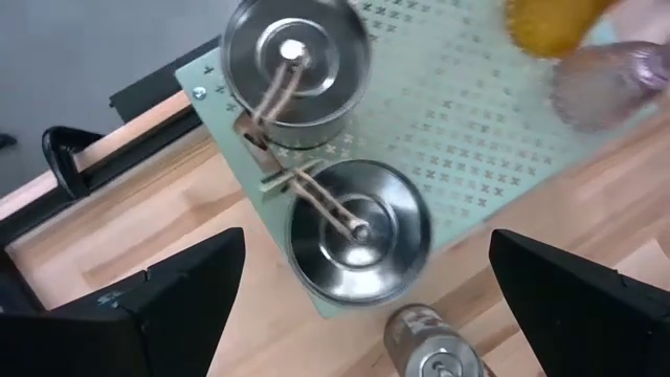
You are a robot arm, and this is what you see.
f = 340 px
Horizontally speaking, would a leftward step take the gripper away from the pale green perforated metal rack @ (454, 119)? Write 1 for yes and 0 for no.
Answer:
1
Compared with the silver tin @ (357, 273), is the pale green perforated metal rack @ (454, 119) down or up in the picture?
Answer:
up
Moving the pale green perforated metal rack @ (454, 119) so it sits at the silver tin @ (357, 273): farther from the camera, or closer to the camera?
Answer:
closer
